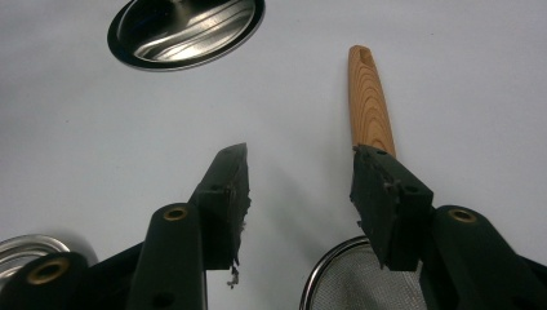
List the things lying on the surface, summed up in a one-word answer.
Kitchenware

How far into the scene is the point at (x=79, y=109), counting from the camera?
214 millimetres

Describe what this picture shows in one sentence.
A black two-fingered gripper is over a white surface with a wooden handle, a mesh strainer and some shiny round metal items.

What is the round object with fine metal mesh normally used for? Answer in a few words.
Straining or sifting food

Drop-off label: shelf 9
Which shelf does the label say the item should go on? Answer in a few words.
Shelf 9

Can you tell me whether the surface at (x=448, y=213) or the strainer at (x=370, y=97) is closer to the camera?
The surface at (x=448, y=213)

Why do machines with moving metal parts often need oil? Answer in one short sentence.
Oil reduces friction and wear between the moving parts.

